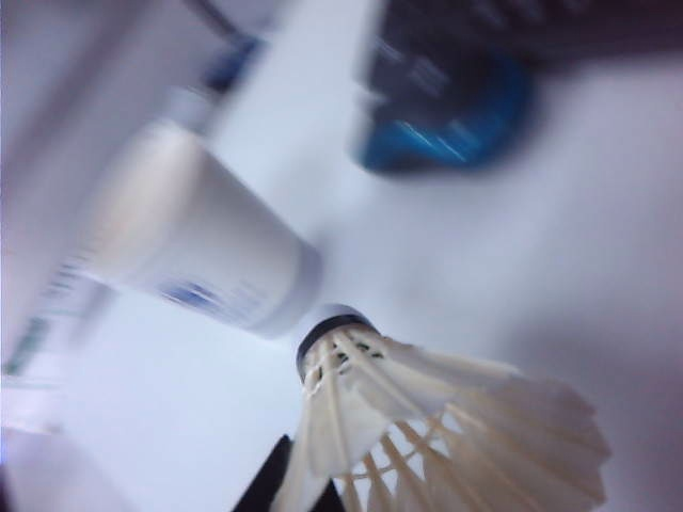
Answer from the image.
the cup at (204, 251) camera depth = 7 in
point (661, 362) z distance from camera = 6 in
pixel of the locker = locker not found
